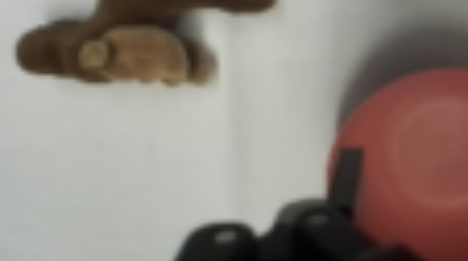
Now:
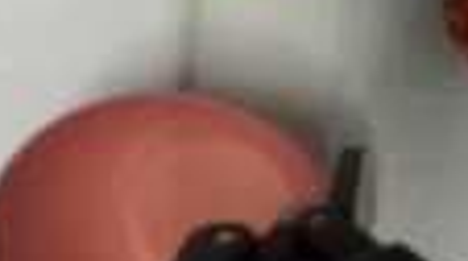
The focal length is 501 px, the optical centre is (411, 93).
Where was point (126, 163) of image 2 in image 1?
[389, 116]
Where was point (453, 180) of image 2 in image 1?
out of view
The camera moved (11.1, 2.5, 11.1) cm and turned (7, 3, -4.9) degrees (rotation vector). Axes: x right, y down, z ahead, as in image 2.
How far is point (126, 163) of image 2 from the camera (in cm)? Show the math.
Match in image 1: (389, 116)
Lens distortion: small
With the camera's turn undone = (389, 116) rotated by (-7, -3, 4.9) degrees = (358, 175)
Shift in x = 358 - 126 = 232 px
Pixels from centre = 358 - 411 = -53 px
Depth = (focal length * move right - pixels from centre * move ahead) / shift = (501 * 11.1 - (-53) * 11.1) / 232 = (5561.1 - (-588.3)) / 232 = 6149.4 / 232 = 26.5 cm
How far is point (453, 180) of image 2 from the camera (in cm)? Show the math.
Match in image 1: out of view, so can't triangulate
Depth ≈ 28.6 cm
